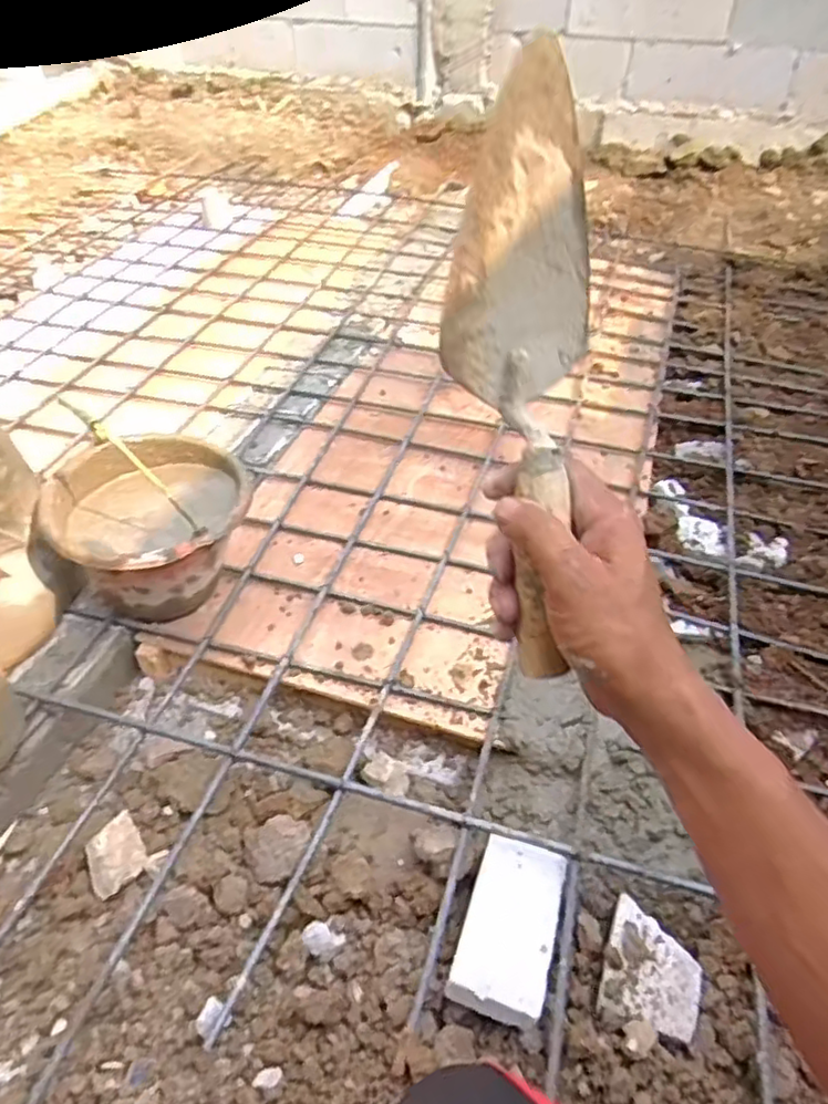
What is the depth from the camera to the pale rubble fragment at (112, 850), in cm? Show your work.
Opposite edges: (126, 810), (101, 900)
Actual span across the view ≈ 11.6 cm
Span in the image = √((126 − 101)² + (900 − 810)²) = 93 px
Focal length ≈ 720 px
Depth = focal length × actual span / span in the image = 720 × 11.6 / 93 = 89.8 cm
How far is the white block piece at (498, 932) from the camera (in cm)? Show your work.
Opposite edges: (538, 847), (489, 1018)
Actual span across the view ≈ 20.2 cm
Span in the image = √((538 − 489)² + (1018 − 847)²) = 178 px
Depth = focal length × actual span / span in the image = 720 × 20.2 / 178 = 81.7 cm
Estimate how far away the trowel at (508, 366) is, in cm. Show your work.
Opposite edges: (563, 55), (521, 665)
Actual span across the view ≈ 31.4 cm
Span in the image = √((563 − 521)² + (665 − 55)²) = 611 px
Depth = focal length × actual span / span in the image = 720 × 31.4 / 611 = 37.0 cm
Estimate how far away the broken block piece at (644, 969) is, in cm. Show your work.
Opposite edges: (635, 901), (606, 1021)
Actual span across the view ≈ 13.6 cm
Span in the image = √((635 − 606)² + (1021 − 901)²) = 123 px
Depth = focal length × actual span / span in the image = 720 × 13.6 / 123 = 79.6 cm
